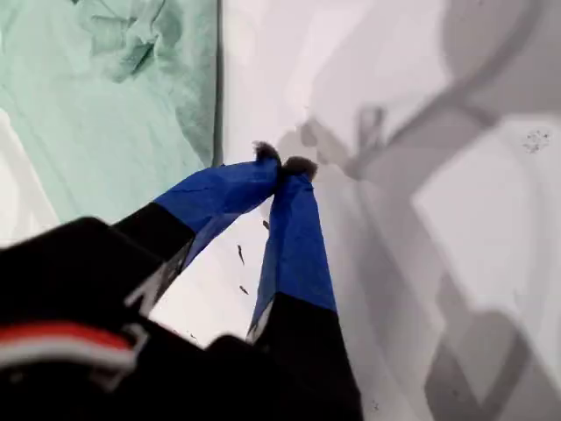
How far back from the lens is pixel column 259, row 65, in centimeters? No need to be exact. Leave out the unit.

19

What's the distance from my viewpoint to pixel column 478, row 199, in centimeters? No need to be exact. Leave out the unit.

14

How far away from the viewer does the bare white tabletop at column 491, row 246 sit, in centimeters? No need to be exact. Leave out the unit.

14

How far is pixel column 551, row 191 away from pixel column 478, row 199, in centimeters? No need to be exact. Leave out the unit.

2

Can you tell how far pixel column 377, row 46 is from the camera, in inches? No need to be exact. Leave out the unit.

6

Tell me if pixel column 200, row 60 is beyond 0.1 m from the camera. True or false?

True

